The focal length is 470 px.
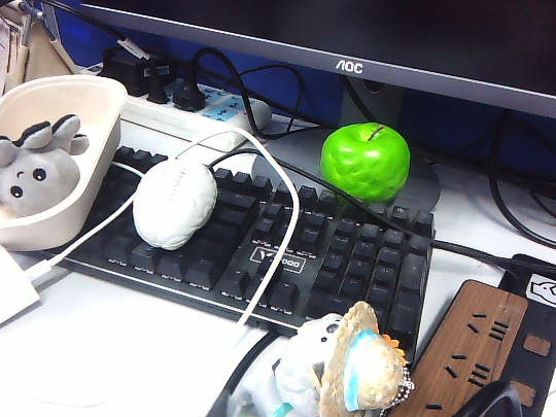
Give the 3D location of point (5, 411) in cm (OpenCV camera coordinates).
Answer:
(-16.6, 12.4, 28.5)

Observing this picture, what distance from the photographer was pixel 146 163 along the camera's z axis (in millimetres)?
441

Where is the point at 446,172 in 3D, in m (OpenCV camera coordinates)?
(0.190, -0.041, 0.531)

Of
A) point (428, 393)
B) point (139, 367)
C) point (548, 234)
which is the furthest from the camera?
point (548, 234)

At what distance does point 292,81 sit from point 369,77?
0.718ft

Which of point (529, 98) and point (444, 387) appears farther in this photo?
point (529, 98)

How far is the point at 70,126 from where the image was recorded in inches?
14.56

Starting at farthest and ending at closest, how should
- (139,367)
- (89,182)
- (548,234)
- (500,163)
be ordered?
(500,163)
(548,234)
(89,182)
(139,367)

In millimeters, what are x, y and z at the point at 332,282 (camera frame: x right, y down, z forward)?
(38, 52, 330)

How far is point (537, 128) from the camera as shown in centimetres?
50.6

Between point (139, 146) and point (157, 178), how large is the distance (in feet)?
0.753

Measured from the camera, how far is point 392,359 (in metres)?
0.257

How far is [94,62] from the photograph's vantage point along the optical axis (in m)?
0.743

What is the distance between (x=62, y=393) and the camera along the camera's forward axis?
295mm

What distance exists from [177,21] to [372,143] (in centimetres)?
22.7

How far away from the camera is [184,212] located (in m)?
0.333

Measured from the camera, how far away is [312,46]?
408mm

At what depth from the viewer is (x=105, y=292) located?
0.363m

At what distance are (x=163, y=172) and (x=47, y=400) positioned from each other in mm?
167

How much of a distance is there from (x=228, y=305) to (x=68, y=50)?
609 millimetres

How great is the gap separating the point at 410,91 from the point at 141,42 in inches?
14.01

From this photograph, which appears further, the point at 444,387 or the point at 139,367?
the point at 139,367

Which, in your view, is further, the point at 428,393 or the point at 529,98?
the point at 529,98
